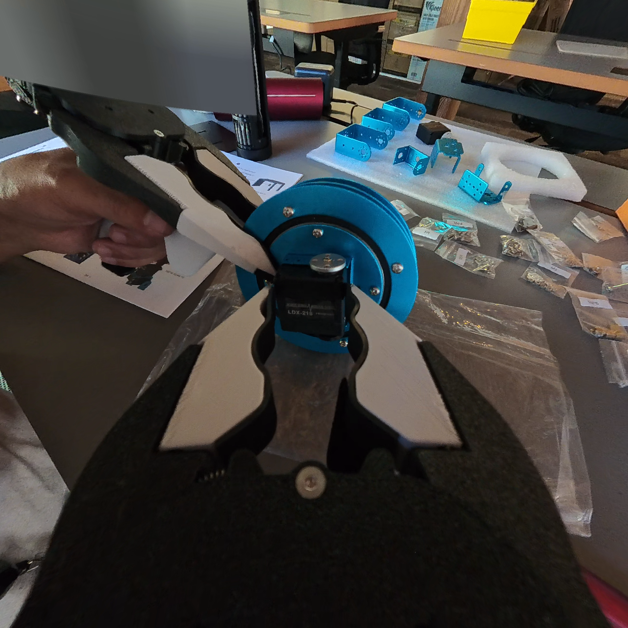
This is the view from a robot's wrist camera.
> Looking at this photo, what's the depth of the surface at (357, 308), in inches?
It's about 4.4 in away.
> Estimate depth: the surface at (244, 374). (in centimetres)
That's 8.1 cm.
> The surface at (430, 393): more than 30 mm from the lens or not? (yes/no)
yes
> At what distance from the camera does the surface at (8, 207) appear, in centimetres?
The surface at (8, 207) sits about 16.3 cm away.
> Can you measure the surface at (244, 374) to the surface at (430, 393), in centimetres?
Approximately 5.5 cm.
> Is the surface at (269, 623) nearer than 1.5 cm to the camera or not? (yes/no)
no
